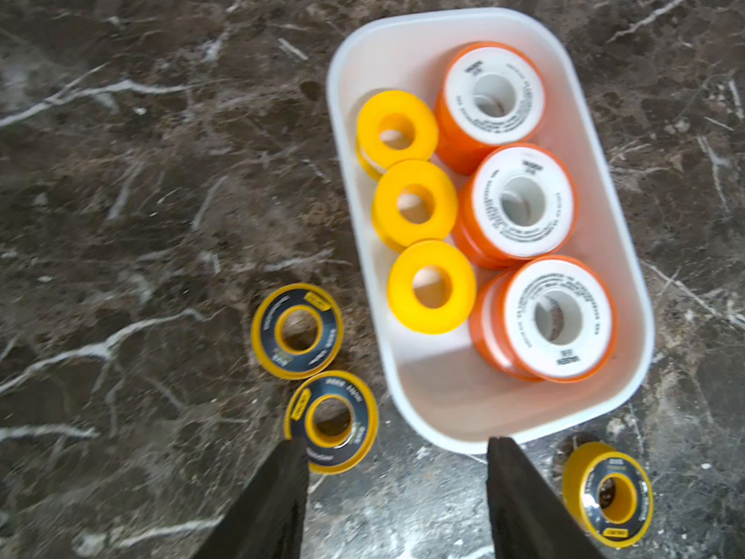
If you wanted to hide one of these under the other, which would go on top, the orange white-faced tape spool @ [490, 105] or the white storage box @ [461, 404]? the white storage box
To back away from the orange white-faced tape spool, should the gripper move toward the right or left side of the image? left
If both were moved onto an empty tray, which would take up less of its surface, the white storage box @ [461, 404] or the orange white-faced tape spool? the orange white-faced tape spool
